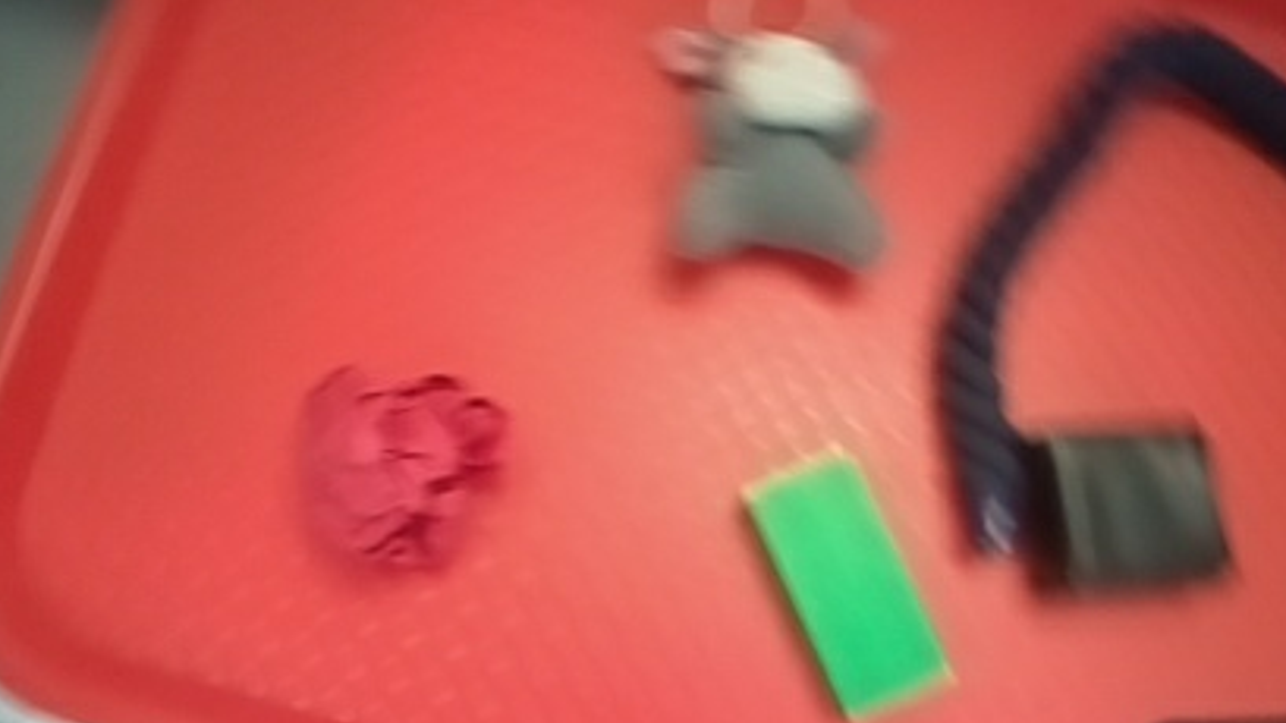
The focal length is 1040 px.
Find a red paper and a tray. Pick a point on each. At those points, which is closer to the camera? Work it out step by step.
Red paper: pixel (397, 460), depth: about 25.8 cm
Tray: pixel (328, 42), depth: about 28.9 cm
Compare the depths: 25.8 < 28.9
Answer: red paper
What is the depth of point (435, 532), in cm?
26.6
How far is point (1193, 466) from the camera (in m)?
0.272
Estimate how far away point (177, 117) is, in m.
0.283
